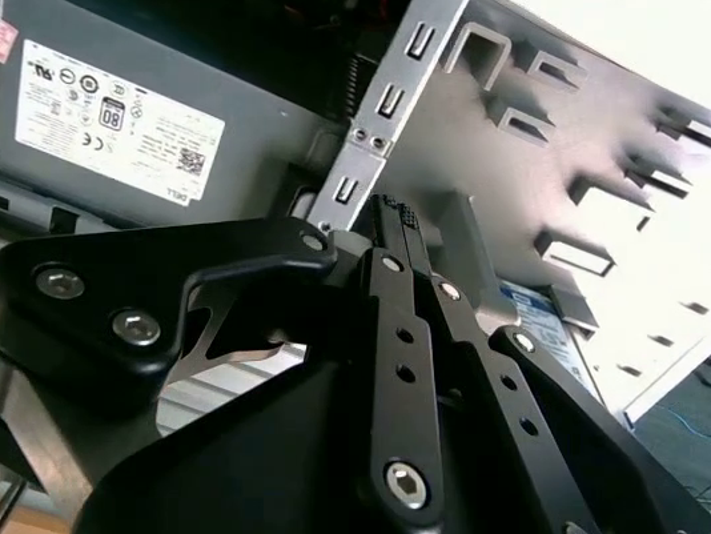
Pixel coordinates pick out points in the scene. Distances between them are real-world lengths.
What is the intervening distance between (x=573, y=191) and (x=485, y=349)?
1.023 ft

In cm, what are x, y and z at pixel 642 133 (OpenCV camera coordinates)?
(19.4, -9.0, 35.5)

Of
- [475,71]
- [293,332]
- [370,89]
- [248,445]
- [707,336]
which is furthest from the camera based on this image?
[707,336]

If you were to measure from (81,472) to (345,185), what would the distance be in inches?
5.92

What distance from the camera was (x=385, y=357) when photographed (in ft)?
0.282

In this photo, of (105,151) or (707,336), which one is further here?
(707,336)

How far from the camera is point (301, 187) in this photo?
8.07 inches

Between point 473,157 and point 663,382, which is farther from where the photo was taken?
point 663,382

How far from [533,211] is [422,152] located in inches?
3.71

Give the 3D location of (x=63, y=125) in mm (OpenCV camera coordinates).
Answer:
(-116, -56, 206)

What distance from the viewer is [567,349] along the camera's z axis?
0.366m

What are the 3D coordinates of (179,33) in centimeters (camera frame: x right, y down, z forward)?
(-7.0, -9.2, 20.5)

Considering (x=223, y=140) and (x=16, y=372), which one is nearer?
(x=16, y=372)

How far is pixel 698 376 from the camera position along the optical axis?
1.552 m

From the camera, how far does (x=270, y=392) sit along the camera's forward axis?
0.080 meters

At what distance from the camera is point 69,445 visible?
6.8 cm

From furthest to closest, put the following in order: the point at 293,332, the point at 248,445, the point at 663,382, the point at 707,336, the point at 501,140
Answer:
the point at 663,382, the point at 707,336, the point at 501,140, the point at 293,332, the point at 248,445

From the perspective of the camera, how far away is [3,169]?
0.708 ft

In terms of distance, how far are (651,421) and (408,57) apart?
6.030 ft

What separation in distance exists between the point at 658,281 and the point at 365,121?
1.135ft

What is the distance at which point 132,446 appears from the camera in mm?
71

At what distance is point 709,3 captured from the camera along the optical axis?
1.038 ft

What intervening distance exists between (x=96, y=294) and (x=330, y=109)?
0.154 metres
